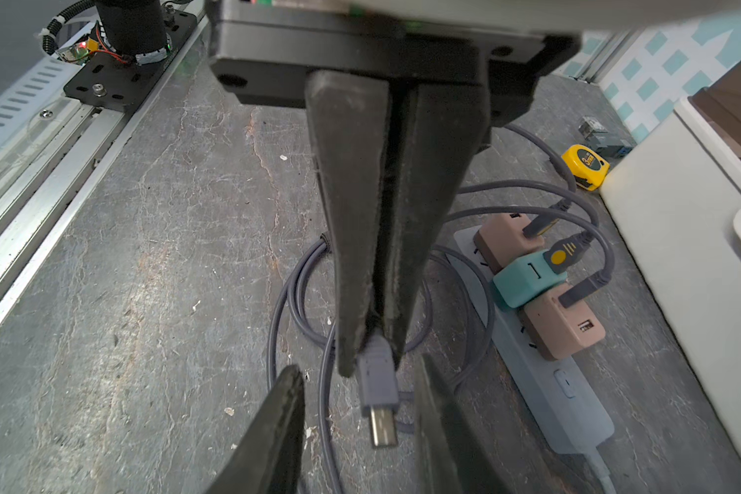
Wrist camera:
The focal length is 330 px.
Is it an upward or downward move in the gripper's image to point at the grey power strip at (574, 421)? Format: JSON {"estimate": "down"}
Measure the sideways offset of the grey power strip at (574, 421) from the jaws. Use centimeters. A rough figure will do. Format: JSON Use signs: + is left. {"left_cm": -16}
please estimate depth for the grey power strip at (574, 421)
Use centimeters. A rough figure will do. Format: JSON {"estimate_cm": 24}
